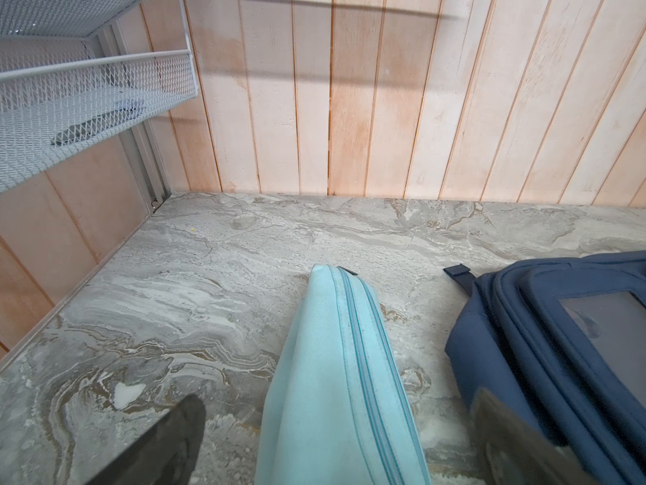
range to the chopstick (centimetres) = not in view
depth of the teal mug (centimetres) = not in this picture
light blue zip pouch pixel = (333, 378)
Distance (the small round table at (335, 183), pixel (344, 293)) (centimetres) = not in the image
